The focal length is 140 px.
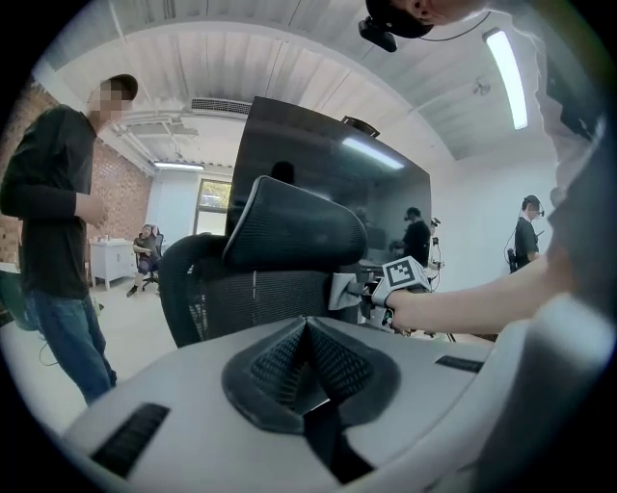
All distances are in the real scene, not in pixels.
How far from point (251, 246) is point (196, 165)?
3825 millimetres

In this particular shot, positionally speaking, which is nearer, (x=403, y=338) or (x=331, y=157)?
(x=403, y=338)

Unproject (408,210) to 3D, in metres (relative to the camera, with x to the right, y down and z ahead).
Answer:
(0.859, -0.293, 1.109)

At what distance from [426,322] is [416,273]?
0.306 ft

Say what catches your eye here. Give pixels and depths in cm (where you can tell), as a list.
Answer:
- mesh backrest [250,299]
- cloth [344,289]: 39.8 cm
- padded headrest [293,226]: 36.3 cm

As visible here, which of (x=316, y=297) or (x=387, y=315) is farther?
(x=316, y=297)

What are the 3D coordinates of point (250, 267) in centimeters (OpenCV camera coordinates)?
(-14.4, 5.7, 33.5)

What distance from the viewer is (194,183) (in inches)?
116.24

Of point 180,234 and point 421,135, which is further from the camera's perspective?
point 180,234

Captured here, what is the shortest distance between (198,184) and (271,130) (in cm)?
365.2

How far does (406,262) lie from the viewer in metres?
0.276

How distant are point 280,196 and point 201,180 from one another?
4.197 meters

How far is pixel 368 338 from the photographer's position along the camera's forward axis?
0.233 ft

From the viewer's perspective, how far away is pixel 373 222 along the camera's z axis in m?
0.956

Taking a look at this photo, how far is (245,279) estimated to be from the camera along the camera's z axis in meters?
0.334

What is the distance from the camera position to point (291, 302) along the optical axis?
38.7 centimetres

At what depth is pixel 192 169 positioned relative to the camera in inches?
107.38

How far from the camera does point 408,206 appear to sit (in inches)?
43.55
